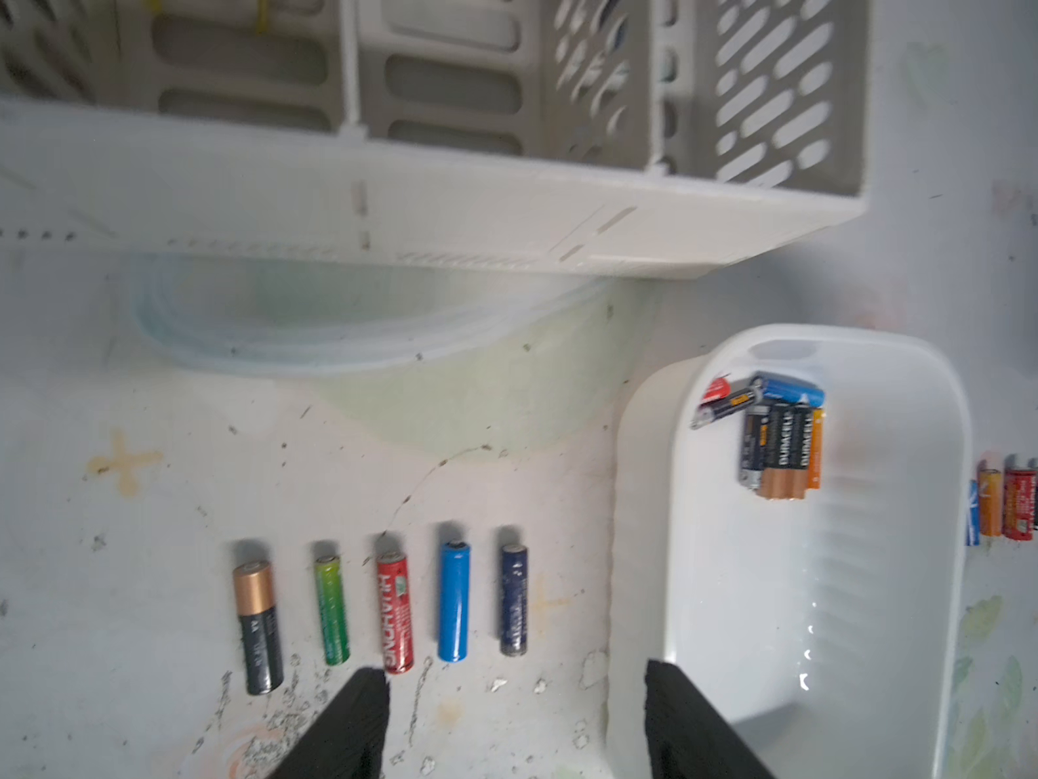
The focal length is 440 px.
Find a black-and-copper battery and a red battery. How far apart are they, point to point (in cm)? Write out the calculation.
Black-and-copper battery: pixel (251, 578), depth ≈ 17.4 cm
Red battery: pixel (391, 564), depth ≈ 18.8 cm
Gap in the image plane ≈ 5.1 cm
Depth gap = 18.8 - 17.4 = 1.4 cm
Distance = sqrt(gap in the image plane^2 + depth gap^2) = sqrt(5.1^2 + 1.4^2) = 5.3 cm
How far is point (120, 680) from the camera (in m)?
0.175
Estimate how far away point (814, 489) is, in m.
0.262
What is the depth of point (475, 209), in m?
0.134
